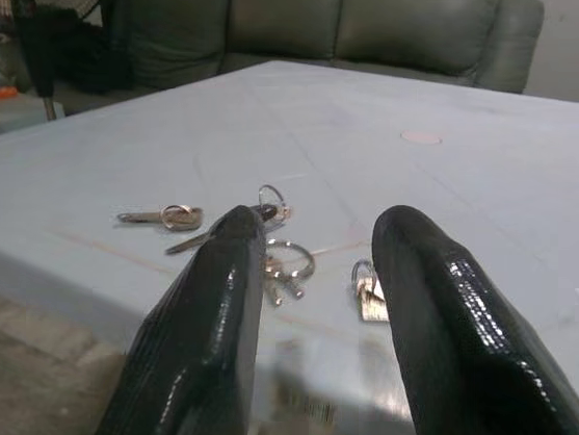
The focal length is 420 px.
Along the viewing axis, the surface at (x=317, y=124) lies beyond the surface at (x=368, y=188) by 6.5 inches.
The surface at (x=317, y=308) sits 9.4 inches from the camera.
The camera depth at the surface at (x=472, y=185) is 15.7 inches.
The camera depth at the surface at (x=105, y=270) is 10.1 inches.
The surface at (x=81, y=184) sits 13.6 inches from the camera.
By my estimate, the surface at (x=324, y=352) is 8.4 inches from the camera.
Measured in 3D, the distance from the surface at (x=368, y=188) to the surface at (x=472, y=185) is 4.2 inches.
